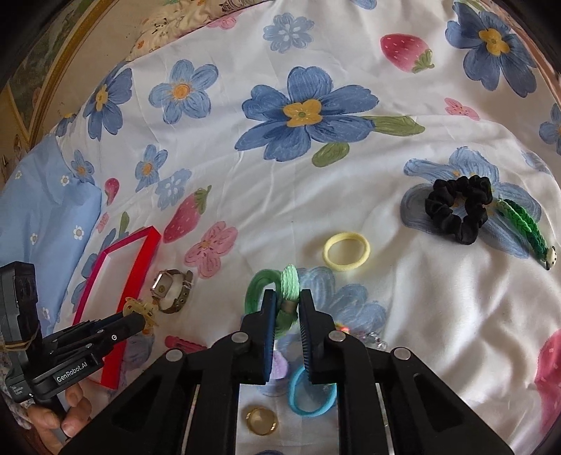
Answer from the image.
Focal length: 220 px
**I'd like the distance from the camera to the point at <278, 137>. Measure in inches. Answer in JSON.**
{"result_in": 14.1}

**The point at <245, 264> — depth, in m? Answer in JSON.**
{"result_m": 0.212}

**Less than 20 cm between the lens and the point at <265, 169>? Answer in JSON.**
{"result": false}

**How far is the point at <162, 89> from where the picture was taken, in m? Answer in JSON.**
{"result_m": 0.358}

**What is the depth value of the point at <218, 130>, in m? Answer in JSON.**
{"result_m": 0.428}

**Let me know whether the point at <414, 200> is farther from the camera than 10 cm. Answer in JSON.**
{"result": true}

